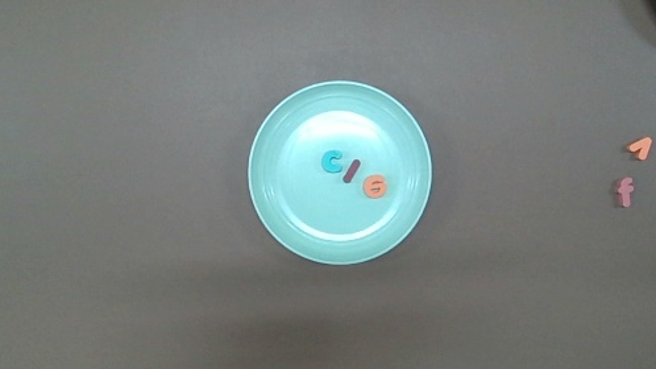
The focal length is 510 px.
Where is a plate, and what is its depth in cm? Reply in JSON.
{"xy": [339, 169], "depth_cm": 56.4}
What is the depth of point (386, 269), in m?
0.581
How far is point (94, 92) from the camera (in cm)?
56.5
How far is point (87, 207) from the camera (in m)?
0.576
